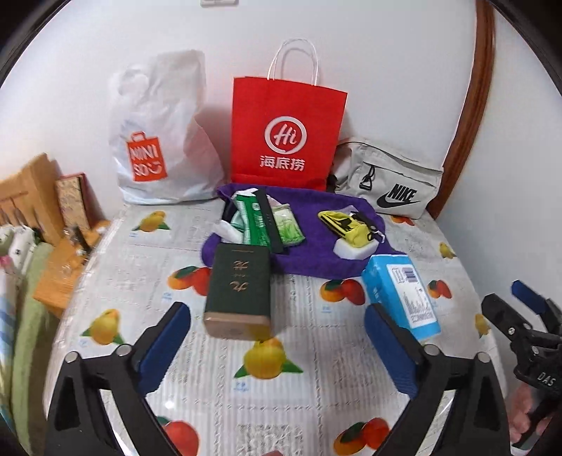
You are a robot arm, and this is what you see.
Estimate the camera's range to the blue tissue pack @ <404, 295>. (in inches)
11.0 in.
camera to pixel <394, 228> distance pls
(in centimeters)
49.8 cm.
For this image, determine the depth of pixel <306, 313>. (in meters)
0.310 m.
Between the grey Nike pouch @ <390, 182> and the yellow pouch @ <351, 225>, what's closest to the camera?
The yellow pouch.
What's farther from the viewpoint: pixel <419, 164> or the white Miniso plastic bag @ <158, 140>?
Pixel <419, 164>.
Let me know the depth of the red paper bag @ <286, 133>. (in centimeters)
40.2 cm.
